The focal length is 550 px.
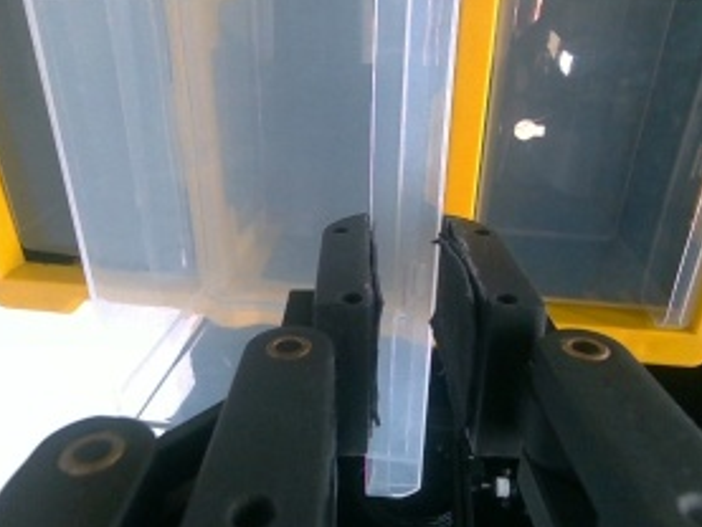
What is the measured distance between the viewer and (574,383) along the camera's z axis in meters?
0.064

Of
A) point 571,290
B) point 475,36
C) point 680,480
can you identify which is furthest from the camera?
point 571,290

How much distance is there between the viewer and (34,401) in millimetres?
295

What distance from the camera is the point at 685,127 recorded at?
0.187 meters

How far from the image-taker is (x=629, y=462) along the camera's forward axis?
0.052 metres

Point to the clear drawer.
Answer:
(244, 135)

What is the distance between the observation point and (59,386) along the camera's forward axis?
31.3 cm

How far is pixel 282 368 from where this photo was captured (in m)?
0.068

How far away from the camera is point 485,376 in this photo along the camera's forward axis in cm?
7.8

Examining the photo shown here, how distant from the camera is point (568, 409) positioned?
62mm

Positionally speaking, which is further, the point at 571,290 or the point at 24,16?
the point at 571,290

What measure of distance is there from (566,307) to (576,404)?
16.0 cm

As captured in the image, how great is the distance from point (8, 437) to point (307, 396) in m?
0.281

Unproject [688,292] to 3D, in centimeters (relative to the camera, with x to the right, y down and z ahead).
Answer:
(12.0, 1.0, 19.3)

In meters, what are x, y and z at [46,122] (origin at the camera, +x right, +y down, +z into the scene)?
(-0.116, -0.054, 0.210)

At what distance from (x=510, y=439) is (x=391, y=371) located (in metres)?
0.026

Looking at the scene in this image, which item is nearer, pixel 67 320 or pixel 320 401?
pixel 320 401

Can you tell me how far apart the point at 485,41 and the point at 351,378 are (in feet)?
0.429
